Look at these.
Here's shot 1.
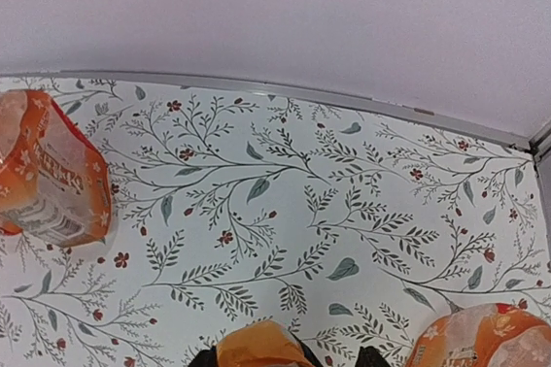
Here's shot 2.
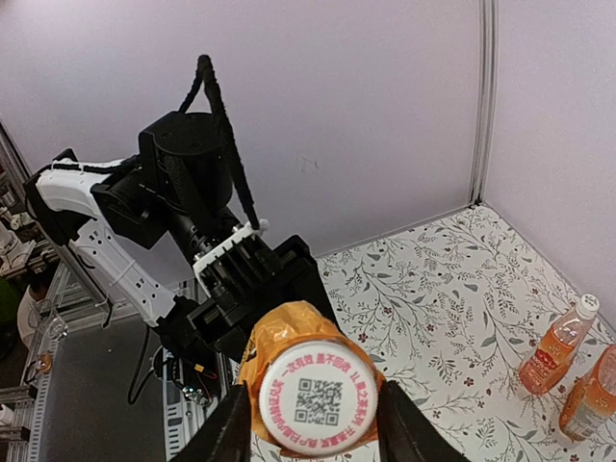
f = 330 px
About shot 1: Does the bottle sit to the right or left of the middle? left
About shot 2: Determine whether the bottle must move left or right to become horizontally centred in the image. left
